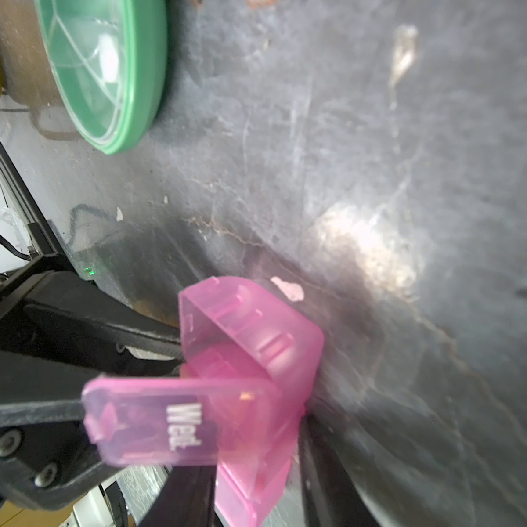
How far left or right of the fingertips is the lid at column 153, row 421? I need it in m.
left by 0.026

